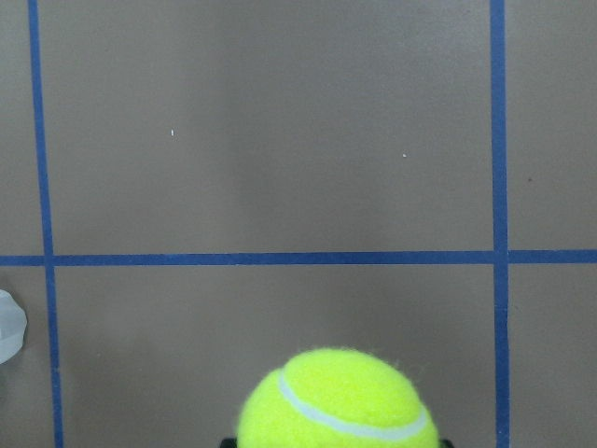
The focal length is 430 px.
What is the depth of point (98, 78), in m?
0.385
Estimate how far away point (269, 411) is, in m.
0.140
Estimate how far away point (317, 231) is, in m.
0.353
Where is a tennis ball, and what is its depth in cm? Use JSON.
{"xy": [332, 397], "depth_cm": 13.9}
